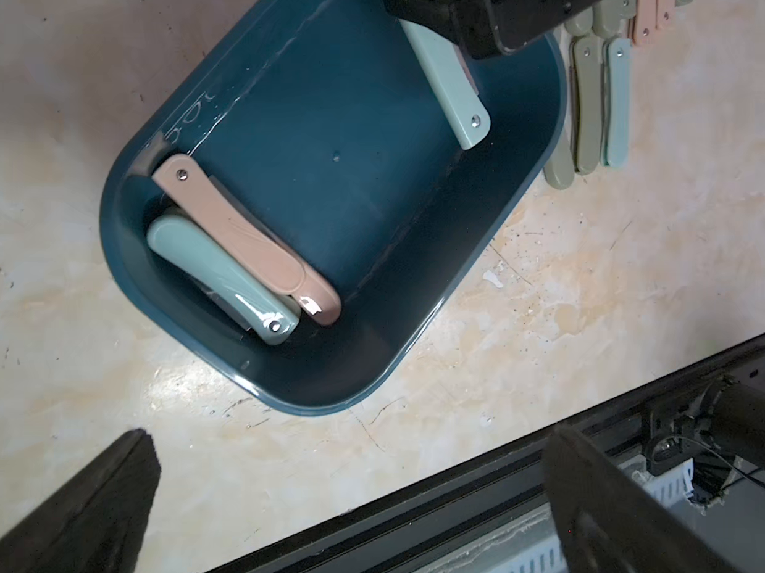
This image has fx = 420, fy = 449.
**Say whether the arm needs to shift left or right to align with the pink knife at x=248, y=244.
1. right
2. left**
2.

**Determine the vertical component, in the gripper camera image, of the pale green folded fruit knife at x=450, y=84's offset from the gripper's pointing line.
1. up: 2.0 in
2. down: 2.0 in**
1.

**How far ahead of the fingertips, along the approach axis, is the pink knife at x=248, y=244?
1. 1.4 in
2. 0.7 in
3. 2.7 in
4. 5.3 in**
4.

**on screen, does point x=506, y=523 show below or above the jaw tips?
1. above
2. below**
2.

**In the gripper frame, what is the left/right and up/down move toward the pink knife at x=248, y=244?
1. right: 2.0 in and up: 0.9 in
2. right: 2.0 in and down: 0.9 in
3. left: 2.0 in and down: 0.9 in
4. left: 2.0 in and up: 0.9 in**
3.

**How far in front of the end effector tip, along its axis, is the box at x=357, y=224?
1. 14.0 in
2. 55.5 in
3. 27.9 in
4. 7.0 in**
4.

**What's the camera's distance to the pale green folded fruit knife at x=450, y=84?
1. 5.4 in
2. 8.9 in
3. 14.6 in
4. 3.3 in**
2.

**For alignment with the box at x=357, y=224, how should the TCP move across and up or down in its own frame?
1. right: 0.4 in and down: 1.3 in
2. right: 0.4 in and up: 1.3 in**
1.

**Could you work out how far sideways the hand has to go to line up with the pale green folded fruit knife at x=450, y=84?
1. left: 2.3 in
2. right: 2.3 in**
2.

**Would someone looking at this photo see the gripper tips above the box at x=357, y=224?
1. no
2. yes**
1.

